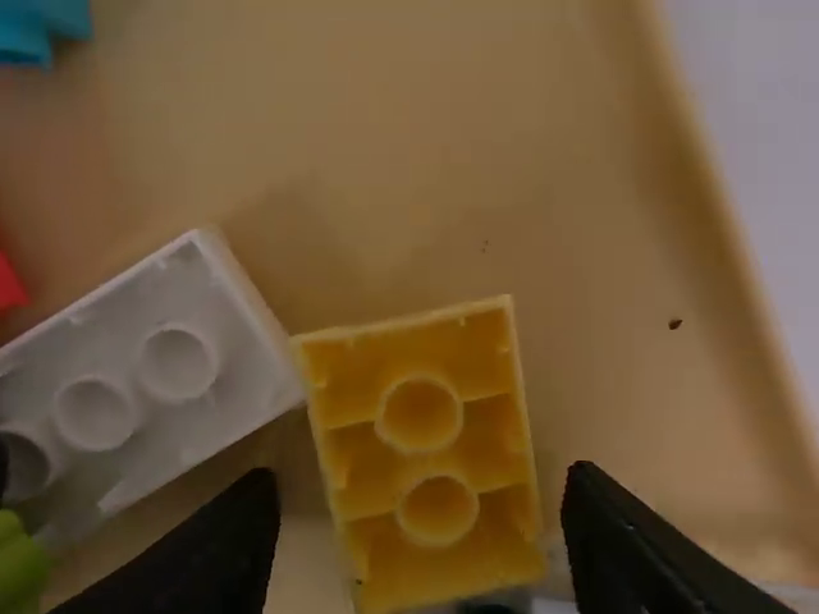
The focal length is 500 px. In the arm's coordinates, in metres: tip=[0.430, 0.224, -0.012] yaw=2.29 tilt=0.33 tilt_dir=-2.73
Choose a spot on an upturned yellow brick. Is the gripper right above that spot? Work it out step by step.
Upturned yellow brick: at (425, 448)
Spot straight below the gripper: (423, 493)
Offset right in the picture ≈ -0.001 m
Offset up in the picture ≈ 0.016 m
Picture right, in the arm's axes = (cos(yaw), sin(yaw)) = (cos(2.29), sin(2.29)) = (-0.659, 0.752)
Picture up, in the arm's axes = (-sin(yaw), cos(yaw)) = (-0.752, -0.659)
Move = offset right × picture right + offset up × picture up = -0.001 × (-0.659, 0.752) + 0.016 × (-0.752, -0.659) = (-0.011, -0.011) m
Goal = tip + move = (0.430, 0.224) + (-0.011, -0.011) = (0.419, 0.213) m
Length of the move = √((-0.011)² + (-0.011)²) = 0.016 m
Lined up (within 0.02 m)? 0.016 < 0.02, so yes
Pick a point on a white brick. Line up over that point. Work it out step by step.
White brick: at (155, 371)
Spot straight below the gripper: (423, 493)
Offset right in the picture ≈ -0.044 m
Offset up in the picture ≈ 0.028 m
Picture right, in the arm's axes = (cos(yaw), sin(yaw)) = (cos(2.29), sin(2.29)) = (-0.659, 0.752)
Picture up, in the arm's axes = (-sin(yaw), cos(yaw)) = (-0.752, -0.659)
Move = offset right × picture right + offset up × picture up = -0.044 × (-0.659, 0.752) + 0.028 × (-0.752, -0.659) = (0.008, -0.052) m
Goal = tip + move = (0.430, 0.224) + (0.008, -0.052) = (0.438, 0.172) m
Length of the move = √(0.008² + (-0.052)²) = 0.053 m
Lined up before the move (within 0.02 m)? 0.053 ≥ 0.02, so no
